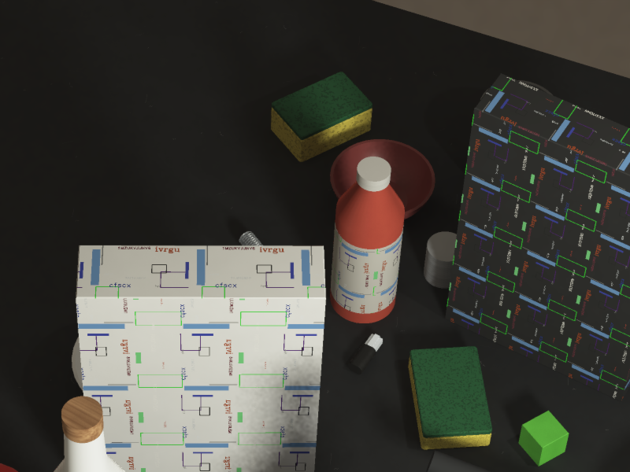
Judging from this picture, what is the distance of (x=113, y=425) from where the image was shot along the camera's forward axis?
1.740 metres

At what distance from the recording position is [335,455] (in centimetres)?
186.3

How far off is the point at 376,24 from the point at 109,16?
0.934ft

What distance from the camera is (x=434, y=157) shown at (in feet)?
6.895

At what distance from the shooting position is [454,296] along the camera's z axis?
76.25 inches

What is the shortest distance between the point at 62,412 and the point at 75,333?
0.428m

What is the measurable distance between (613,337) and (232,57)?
0.554 metres

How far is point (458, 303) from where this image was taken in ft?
6.368

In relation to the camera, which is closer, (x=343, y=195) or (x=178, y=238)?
(x=343, y=195)

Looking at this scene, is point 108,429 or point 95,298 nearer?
point 95,298

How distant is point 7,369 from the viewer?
1911 mm

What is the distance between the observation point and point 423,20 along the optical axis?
2231 millimetres

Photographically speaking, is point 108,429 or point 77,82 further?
point 77,82

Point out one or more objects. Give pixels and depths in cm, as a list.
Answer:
- sponge (321, 116): 207.8 cm
- box (204, 354): 166.9 cm

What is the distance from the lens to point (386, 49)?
2.199 meters

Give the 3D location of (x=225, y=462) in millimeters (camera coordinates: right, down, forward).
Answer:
(-77, 195, 1787)

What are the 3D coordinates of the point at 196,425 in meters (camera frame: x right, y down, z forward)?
(-0.099, 0.158, 1.743)

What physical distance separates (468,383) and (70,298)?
38.5 centimetres
